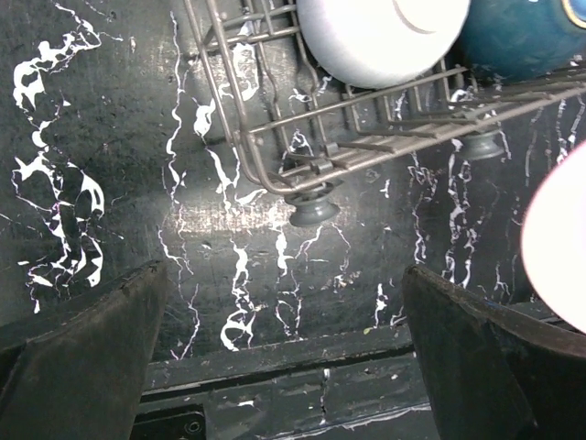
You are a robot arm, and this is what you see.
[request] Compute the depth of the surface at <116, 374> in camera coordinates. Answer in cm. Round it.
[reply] I'd estimate 11 centimetres.
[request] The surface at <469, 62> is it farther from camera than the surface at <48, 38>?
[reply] Yep.
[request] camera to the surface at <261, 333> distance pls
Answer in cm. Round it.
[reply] The depth is 33 centimetres.
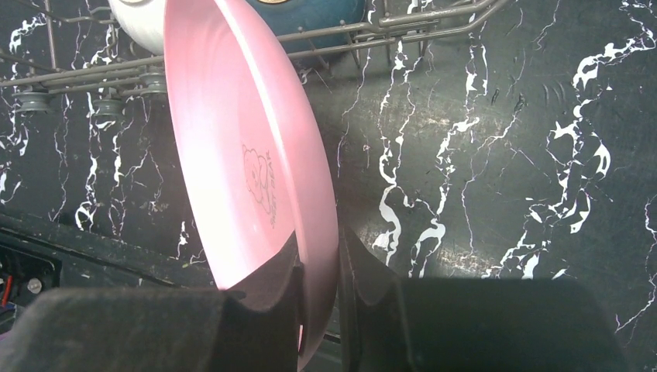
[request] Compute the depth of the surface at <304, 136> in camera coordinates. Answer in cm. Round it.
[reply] I'd estimate 10 centimetres.
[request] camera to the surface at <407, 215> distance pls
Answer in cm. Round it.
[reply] The depth is 32 centimetres.
